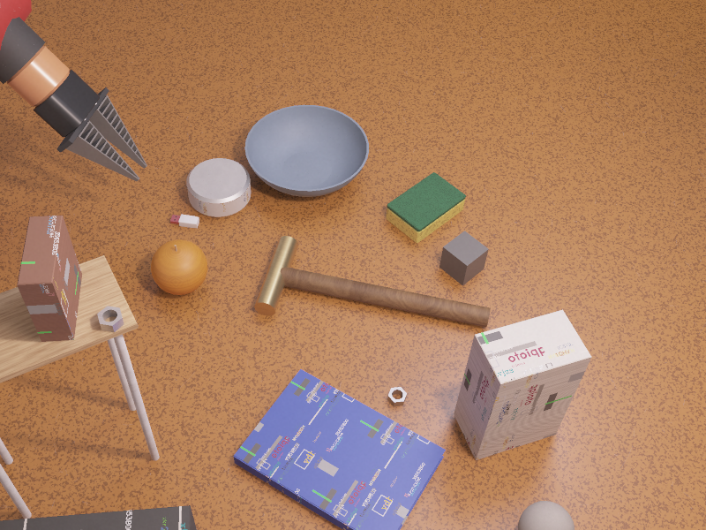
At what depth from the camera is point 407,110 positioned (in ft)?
4.333

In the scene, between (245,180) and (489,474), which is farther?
(245,180)

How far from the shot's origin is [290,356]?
103.7cm

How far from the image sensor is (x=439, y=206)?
45.64 inches

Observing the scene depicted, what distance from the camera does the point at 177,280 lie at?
104.5 cm

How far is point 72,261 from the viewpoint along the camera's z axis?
0.748 metres

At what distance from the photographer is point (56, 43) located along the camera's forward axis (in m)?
1.390

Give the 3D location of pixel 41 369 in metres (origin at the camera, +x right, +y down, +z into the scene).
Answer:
(-0.363, 0.122, 1.013)

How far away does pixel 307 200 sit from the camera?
3.928 feet

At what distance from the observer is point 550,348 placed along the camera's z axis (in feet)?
2.825

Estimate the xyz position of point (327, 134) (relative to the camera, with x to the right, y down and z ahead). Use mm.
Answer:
(-36, -189, 1256)

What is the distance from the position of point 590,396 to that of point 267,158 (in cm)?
54.5

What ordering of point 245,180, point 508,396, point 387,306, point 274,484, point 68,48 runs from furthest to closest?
point 68,48, point 245,180, point 387,306, point 274,484, point 508,396

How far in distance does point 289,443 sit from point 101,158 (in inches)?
15.84

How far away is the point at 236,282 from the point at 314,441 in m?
0.254

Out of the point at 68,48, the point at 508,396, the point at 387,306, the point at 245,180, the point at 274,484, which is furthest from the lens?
the point at 68,48

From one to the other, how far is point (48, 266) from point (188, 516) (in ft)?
0.931

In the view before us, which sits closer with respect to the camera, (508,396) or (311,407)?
(508,396)

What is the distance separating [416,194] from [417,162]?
3.85 inches

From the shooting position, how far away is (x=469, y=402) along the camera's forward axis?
36.80 inches

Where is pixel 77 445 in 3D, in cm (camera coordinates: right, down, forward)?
(-30.3, 19.9, 95.4)

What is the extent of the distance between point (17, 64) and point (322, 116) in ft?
1.442
